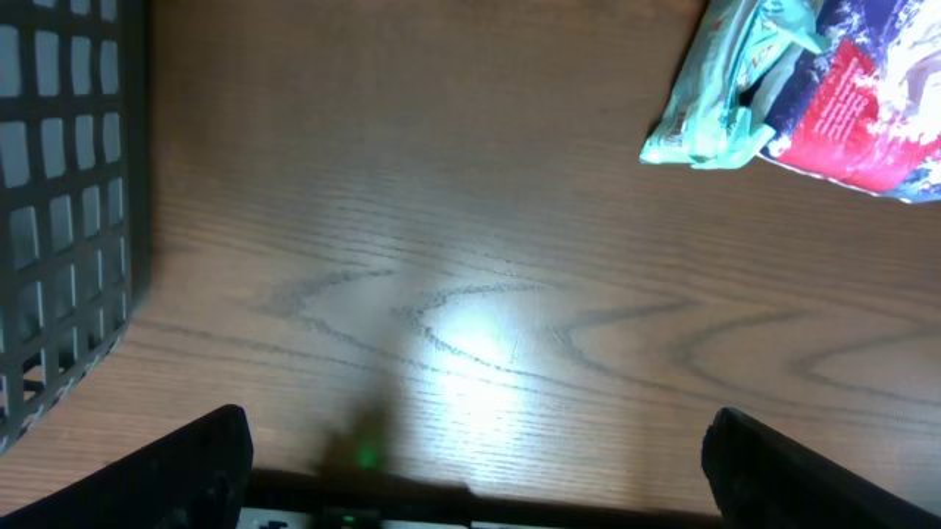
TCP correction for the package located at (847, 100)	7.8 inches to the right; 1.6 inches up.
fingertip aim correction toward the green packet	5.1 inches to the right; 0.8 inches up.
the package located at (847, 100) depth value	9.8 inches.
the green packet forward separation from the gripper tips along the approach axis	7.6 inches.
